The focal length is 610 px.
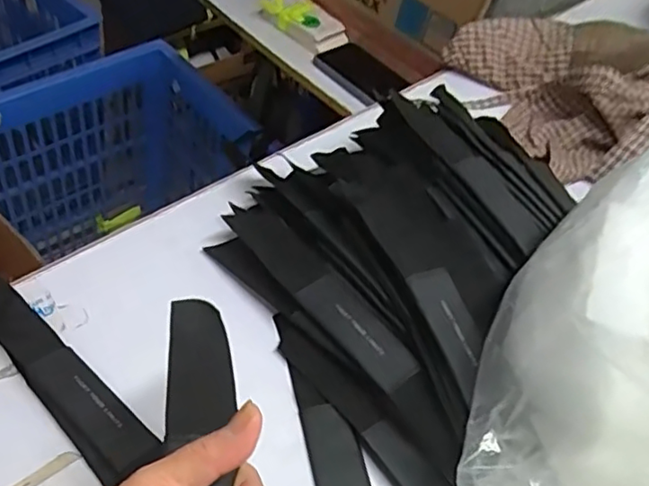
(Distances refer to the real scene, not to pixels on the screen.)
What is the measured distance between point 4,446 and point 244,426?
0.236 m

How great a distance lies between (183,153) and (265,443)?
0.984 m

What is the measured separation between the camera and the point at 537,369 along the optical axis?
15.88 inches

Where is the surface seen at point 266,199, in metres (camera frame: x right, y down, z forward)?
(-0.056, -0.037, 0.560)

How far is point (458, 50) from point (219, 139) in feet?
1.810

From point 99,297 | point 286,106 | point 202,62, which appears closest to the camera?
point 99,297

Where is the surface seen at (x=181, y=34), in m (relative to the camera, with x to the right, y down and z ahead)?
(-0.322, -0.446, 1.369)

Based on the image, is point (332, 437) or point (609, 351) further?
point (332, 437)

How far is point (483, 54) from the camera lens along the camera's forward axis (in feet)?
2.514

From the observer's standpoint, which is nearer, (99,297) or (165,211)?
(99,297)

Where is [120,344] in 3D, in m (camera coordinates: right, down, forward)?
(-0.158, 0.077, 0.442)

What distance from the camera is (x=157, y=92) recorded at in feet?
3.965

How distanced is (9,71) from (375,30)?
681mm

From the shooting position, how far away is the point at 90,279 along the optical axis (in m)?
0.476

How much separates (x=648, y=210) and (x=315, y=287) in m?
0.214

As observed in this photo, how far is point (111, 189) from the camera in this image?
1.311 meters

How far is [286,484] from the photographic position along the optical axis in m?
0.406

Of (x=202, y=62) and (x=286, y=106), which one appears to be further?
(x=202, y=62)

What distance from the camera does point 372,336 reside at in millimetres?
466

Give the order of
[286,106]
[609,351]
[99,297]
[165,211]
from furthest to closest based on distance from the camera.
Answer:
[286,106] > [165,211] > [99,297] > [609,351]

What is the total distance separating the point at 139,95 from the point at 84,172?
19.7 cm

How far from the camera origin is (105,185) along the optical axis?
1.296m

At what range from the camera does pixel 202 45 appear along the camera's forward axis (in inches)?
58.18
